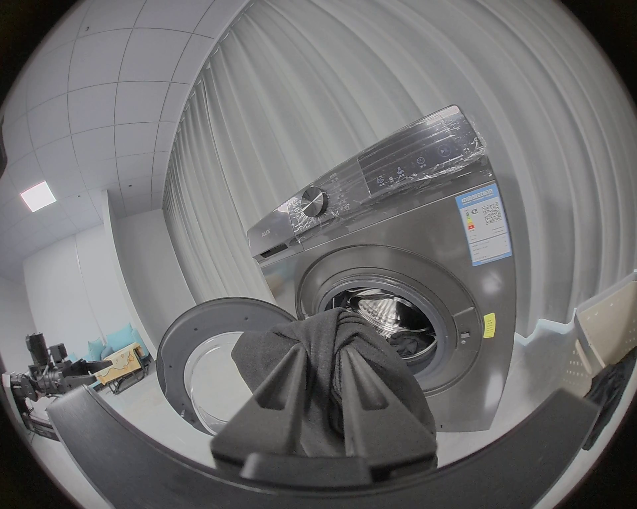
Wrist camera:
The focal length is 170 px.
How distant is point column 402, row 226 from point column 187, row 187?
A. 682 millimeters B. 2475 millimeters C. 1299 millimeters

B

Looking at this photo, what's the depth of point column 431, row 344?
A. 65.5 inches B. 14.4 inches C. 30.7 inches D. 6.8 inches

B

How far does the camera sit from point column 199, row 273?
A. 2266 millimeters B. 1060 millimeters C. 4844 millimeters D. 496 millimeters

A

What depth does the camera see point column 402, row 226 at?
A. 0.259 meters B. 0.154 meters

A

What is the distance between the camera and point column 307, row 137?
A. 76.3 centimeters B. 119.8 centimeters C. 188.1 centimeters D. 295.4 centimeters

A

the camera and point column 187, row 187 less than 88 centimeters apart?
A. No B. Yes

A

